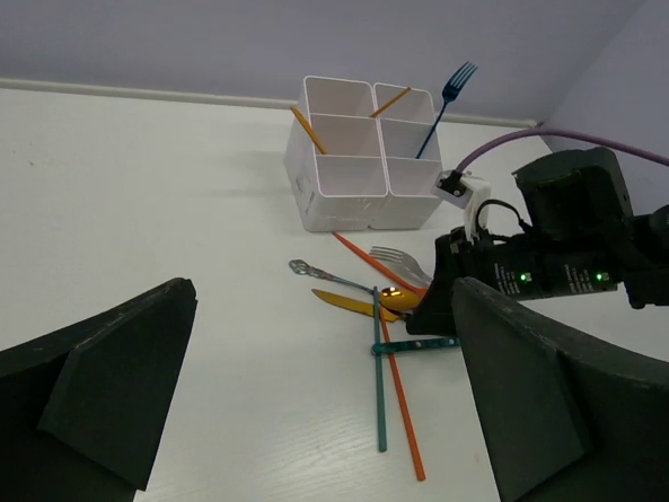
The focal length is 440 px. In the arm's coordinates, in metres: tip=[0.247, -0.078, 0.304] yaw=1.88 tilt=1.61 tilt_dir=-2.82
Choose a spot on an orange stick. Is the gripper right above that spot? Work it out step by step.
Orange stick: at (385, 329)
Going straight down, the gripper lands at: (221, 484)
Gap right in the image ≈ 0.156 m
Gap up in the image ≈ 0.169 m
Image right, in the arm's axes = (cos(yaw), sin(yaw)) = (cos(1.88), sin(1.88)) = (-0.304, 0.953)
Image up, in the arm's axes = (-sin(yaw), cos(yaw)) = (-0.953, -0.304)
Move = gap right × image right + gap up × image up = 0.156 × (-0.304, 0.953) + 0.169 × (-0.953, -0.304) = (-0.208, 0.097) m
New position = tip + move = (0.247, -0.078) + (-0.208, 0.097) = (0.039, 0.019) m
Distance to move = √((-0.208)² + 0.097²) = 0.230 m
Lined up (within 0.02 m)? 0.230 ≥ 0.02, so no
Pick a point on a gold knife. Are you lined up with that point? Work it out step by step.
Gold knife: at (334, 299)
Going straight down, the gripper lands at: (221, 484)
Gap right in the image ≈ 0.095 m
Gap up in the image ≈ 0.199 m
Image right, in the arm's axes = (cos(yaw), sin(yaw)) = (cos(1.88), sin(1.88)) = (-0.304, 0.953)
Image up, in the arm's axes = (-sin(yaw), cos(yaw)) = (-0.953, -0.304)
Move = gap right × image right + gap up × image up = 0.095 × (-0.304, 0.953) + 0.199 × (-0.953, -0.304) = (-0.219, 0.030) m
New position = tip + move = (0.247, -0.078) + (-0.219, 0.030) = (0.028, -0.048) m
Distance to move = √((-0.219)² + 0.030²) = 0.221 m
Lined up (within 0.02 m)? 0.221 ≥ 0.02, so no
